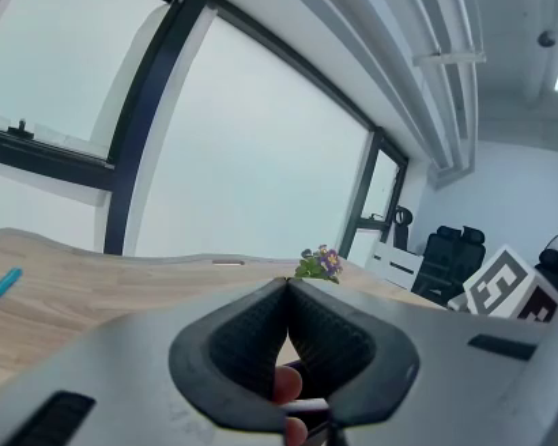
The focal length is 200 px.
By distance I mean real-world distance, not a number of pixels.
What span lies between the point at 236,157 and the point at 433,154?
2.395 meters

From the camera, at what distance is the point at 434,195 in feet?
8.769

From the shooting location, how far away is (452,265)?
6.530 feet

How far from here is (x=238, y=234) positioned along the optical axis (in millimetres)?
1149

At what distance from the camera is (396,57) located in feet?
2.904

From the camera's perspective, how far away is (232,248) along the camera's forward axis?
1153 mm

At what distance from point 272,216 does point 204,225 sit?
42.0 centimetres

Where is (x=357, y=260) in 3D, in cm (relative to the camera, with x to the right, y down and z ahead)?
(83.8, 42.2, 216.5)

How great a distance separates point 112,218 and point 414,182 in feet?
8.848

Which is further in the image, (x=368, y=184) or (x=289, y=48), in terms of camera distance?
(x=368, y=184)

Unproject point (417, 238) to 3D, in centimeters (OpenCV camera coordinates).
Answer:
(208.5, 30.9, 281.1)

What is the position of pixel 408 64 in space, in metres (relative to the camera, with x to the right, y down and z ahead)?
(0.816, -0.938, 0.886)

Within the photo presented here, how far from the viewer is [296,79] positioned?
1.004 m

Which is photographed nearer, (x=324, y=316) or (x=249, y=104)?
(x=324, y=316)

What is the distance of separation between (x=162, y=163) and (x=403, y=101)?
1682 millimetres

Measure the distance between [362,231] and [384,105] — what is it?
1.265 metres

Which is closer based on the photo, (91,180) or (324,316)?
(324,316)

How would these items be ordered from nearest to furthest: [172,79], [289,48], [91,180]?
[91,180]
[172,79]
[289,48]

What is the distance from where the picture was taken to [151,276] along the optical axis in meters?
0.472

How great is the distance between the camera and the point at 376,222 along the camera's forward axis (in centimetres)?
210.4

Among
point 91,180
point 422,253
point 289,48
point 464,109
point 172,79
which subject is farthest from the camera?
point 422,253

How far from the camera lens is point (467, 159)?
199.0 cm

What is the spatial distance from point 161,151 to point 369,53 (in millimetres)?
1214
